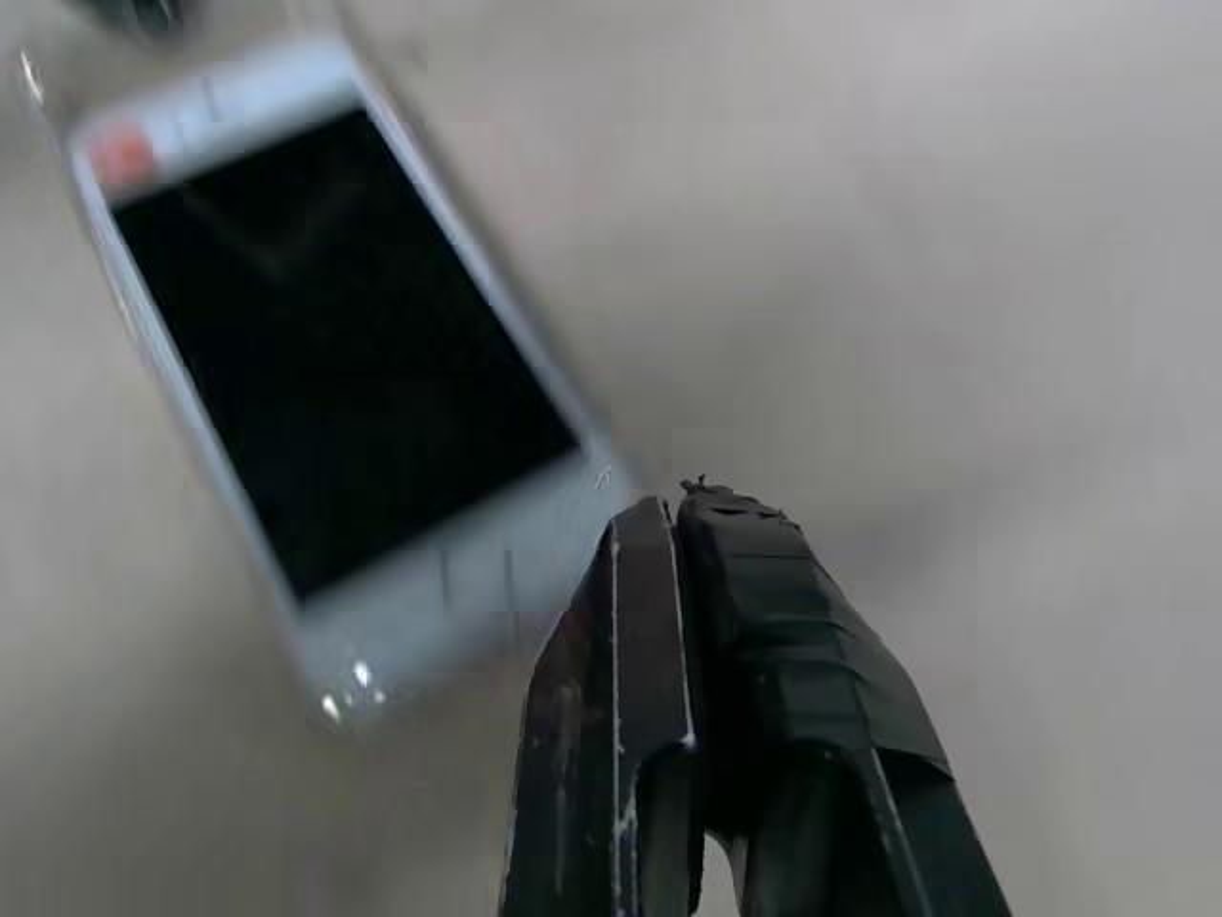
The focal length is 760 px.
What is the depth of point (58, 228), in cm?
13.9
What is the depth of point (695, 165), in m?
0.156
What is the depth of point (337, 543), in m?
0.126
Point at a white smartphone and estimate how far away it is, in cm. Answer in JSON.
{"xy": [422, 482], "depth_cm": 13.1}
